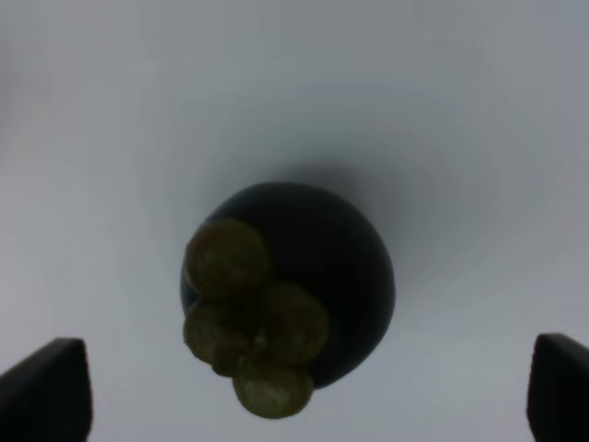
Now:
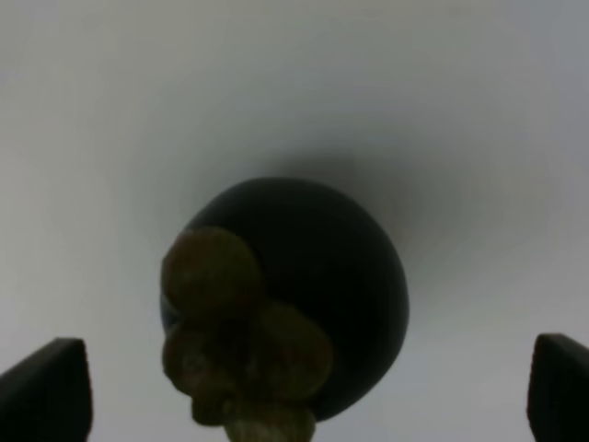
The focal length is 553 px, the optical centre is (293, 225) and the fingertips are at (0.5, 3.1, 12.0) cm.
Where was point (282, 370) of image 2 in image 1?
[285, 339]
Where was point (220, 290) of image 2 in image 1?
[235, 270]
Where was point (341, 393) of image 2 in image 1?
[336, 362]
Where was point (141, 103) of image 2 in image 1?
[165, 119]
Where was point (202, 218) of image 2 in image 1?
[220, 213]
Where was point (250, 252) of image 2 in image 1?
[262, 241]
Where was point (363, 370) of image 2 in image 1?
[354, 343]
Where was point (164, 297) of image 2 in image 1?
[187, 277]
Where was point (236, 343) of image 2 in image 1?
[247, 315]
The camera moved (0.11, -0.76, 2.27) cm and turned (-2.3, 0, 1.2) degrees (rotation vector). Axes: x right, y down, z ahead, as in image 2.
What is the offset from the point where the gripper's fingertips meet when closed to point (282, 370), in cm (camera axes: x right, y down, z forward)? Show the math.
Same point in image 1: (285, 339)
Lens distortion: small
Corrected for the turn = (285, 339) rotated by (2.3, 0, -1.2) degrees = (287, 316)
Parallax in y = 316 - 370 = -54 px
Pixels from centre = 316 - 225 = 91 px
Depth = (focal length * move down - pixels from centre * move ahead) / parallax = (553 * (-0.76) - 91 * 2.27) / (-54) = (-420.28 - 206.57) / (-54) = -626.85 / (-54) = 11.6 cm
Right of the camera = (x - centre x) * depth / focal length = (282 - 293) * 11.6 / 553 = -0.2 cm
Down from the camera = (y - centre y) * depth / focal length = (370 - 225) * 11.6 / 553 = 3.0 cm
From the fingertips = (right, down, depth) - fingertips = (-0.2, 3.0, 11.6) - (0.5, 3.1, 12.0) = (-0.7, -0.1, -0.4) cm
If I closed now, would that point be between the fingertips? yes
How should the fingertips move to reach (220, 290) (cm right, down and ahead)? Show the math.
Same point in image 1: (235, 270)
Lens distortion: small
Corrected for the turn = (235, 270) rotated by (2.3, 0, -1.2) degrees = (236, 249)
Parallax in y = 249 - 290 = -41 px
Pixels from centre = 249 - 225 = 24 px
Depth = (focal length * move down - pixels from centre * move ahead) / parallax = (553 * (-0.76) - 24 * 2.27) / (-41) = (-420.28 - 54.48) / (-41) = -474.76 / (-41) = 11.6 cm
Right of the camera = (x - centre x) * depth / focal length = (220 - 293) * 11.6 / 553 = -1.5 cm
Down from the camera = (y - centre y) * depth / focal length = (290 - 225) * 11.6 / 553 = 1.4 cm
From the fingertips = (right, down, depth) - fingertips = (-1.5, 1.4, 11.6) - (0.5, 3.1, 12.0) = (-2.0, -1.7, -0.4) cm
If I closed now, would that point be between the fingertips? maybe
